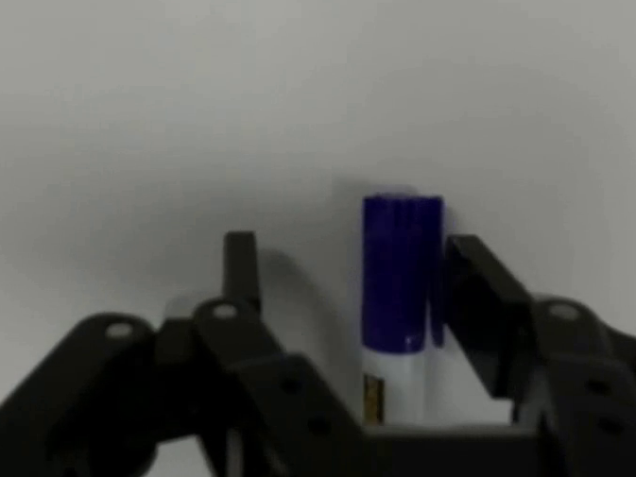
longest side of the purple cap ... 3.8 centimeters
the purple cap grip opening ... 1.8 centimeters
the purple cap z distance from camera ... 16.3 centimeters
